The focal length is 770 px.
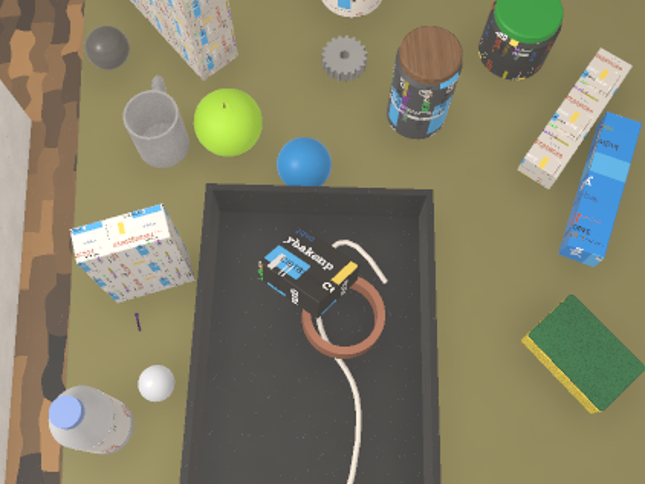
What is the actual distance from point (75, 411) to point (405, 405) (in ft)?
1.172

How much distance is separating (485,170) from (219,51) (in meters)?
0.370

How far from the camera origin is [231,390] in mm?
884

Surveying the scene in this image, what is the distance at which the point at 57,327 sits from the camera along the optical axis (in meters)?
1.616

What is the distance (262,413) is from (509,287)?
32.4 cm

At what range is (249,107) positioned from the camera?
921 millimetres

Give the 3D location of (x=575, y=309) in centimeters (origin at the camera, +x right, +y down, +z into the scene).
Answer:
(28.4, 7.5, 87.9)

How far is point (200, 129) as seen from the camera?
920 mm

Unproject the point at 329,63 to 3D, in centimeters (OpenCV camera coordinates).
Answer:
(0.9, -23.3, 99.6)

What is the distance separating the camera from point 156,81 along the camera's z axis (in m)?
0.926

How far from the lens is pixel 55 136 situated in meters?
1.751

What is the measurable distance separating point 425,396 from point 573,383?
0.163 m

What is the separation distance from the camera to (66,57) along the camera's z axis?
1.816 metres

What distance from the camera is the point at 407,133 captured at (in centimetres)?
96.8

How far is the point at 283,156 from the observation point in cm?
91.5

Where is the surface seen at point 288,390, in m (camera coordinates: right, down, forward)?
(-0.039, 0.166, 0.884)
